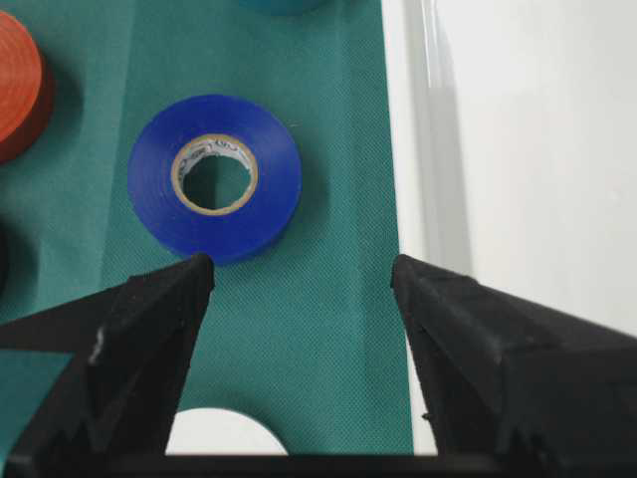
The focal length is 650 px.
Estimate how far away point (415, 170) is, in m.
0.26
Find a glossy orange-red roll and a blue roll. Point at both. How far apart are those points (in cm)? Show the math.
Glossy orange-red roll: pixel (27, 85), depth ≈ 27.9 cm
Blue roll: pixel (197, 128), depth ≈ 27.9 cm
Offset across the image ≈ 7.6 cm
Depth offset = 27.9 - 27.9 = 0.0 cm
Straight-line distance = √(offset across the image² + depth offset²) = √(7.6² + 0.0²) = 7.6 cm
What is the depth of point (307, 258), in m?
0.29
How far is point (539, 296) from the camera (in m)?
0.29
